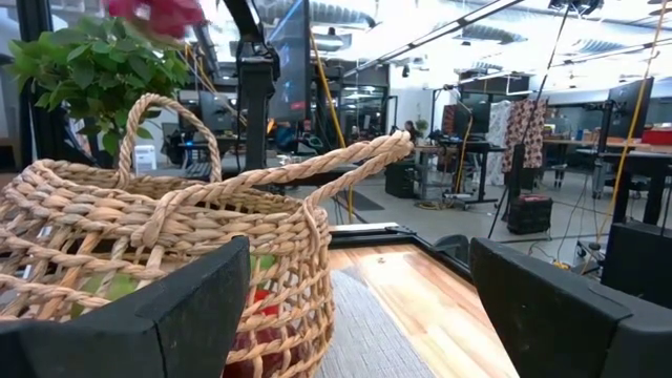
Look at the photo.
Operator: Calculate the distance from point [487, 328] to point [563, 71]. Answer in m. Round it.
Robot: About 6.31 m apart.
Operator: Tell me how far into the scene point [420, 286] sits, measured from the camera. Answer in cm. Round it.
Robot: Looks like 60 cm.
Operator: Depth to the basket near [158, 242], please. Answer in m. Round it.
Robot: I'd estimate 0.21 m.
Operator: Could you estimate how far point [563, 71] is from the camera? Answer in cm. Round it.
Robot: Depth: 534 cm.
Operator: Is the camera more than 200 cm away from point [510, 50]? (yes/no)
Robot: Yes
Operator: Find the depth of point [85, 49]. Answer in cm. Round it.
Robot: About 46 cm from the camera.
